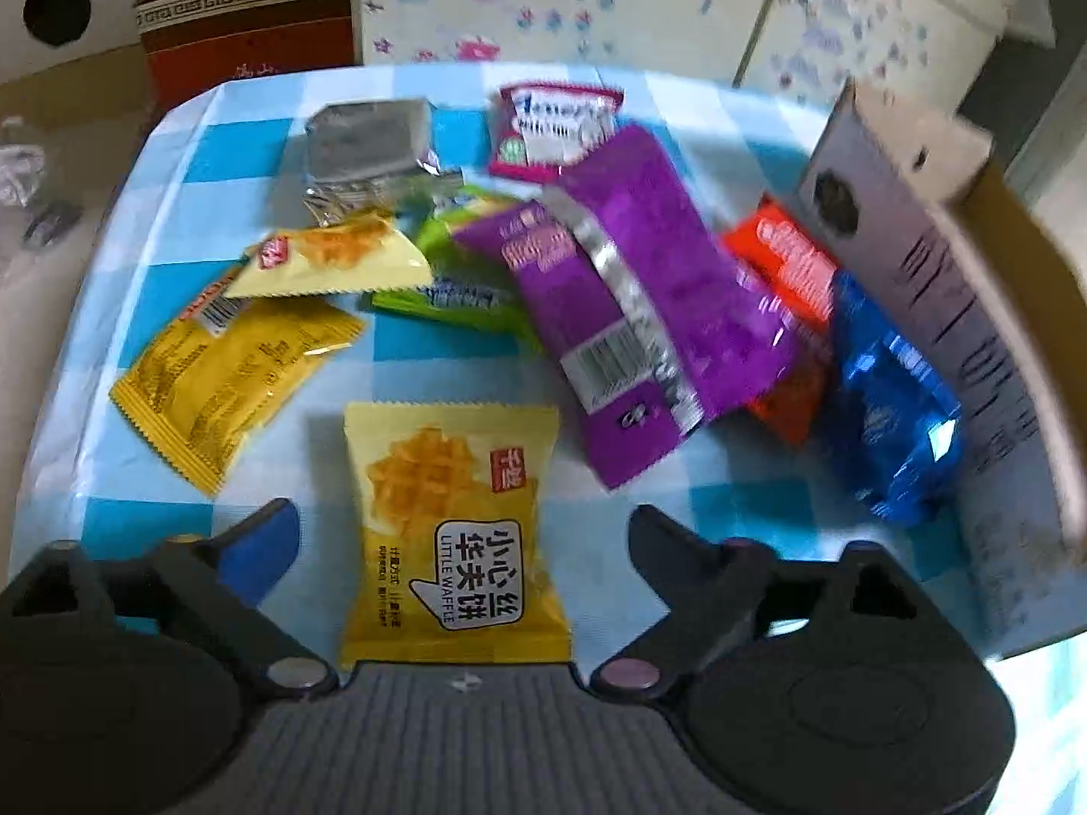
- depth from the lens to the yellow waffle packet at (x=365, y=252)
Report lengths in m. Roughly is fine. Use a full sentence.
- Relative to the camera, the yellow waffle packet at (x=365, y=252) sits at a depth of 0.18 meters.
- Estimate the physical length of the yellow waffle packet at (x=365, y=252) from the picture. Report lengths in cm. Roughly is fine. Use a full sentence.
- The real-world length of the yellow waffle packet at (x=365, y=252) comes to approximately 6 centimeters.
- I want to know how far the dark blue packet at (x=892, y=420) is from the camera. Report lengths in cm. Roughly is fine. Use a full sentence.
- In this image, the depth of the dark blue packet at (x=892, y=420) is roughly 15 centimeters.
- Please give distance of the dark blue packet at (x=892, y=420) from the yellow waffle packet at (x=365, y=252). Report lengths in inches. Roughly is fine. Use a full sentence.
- From the dark blue packet at (x=892, y=420) to the yellow waffle packet at (x=365, y=252) it is 7 inches.
